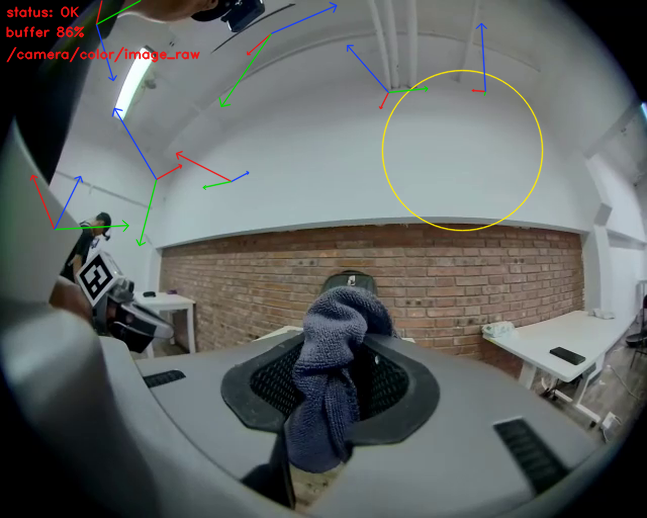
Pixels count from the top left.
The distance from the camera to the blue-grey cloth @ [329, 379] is 7.9 cm.
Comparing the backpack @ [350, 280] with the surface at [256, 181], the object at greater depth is the surface at [256, 181].
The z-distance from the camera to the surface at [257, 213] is 104.9 cm.
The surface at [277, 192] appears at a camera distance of 102.1 cm.
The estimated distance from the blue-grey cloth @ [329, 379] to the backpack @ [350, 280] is 76.1 cm.
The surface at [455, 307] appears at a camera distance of 70.6 cm.
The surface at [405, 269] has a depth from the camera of 83.0 cm.
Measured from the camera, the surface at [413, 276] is 81.0 cm away.
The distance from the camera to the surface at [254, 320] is 107.6 cm.
